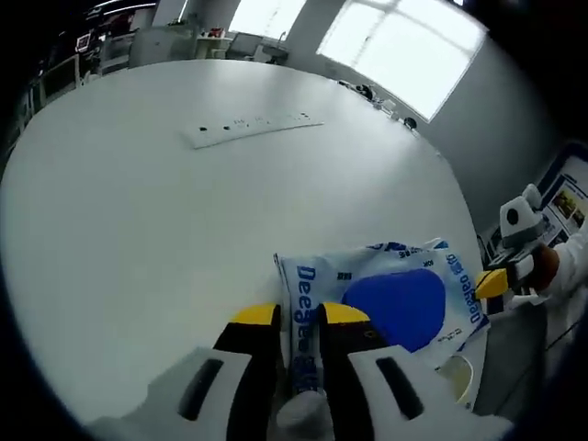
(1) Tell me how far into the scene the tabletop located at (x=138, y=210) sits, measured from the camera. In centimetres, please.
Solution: 12.4
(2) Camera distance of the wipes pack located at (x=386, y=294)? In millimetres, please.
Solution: 131
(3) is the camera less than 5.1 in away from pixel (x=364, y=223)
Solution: No.
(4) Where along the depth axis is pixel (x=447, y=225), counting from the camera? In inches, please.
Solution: 14.6
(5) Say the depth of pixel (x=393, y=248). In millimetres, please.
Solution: 179
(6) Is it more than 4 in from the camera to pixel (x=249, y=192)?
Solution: Yes.
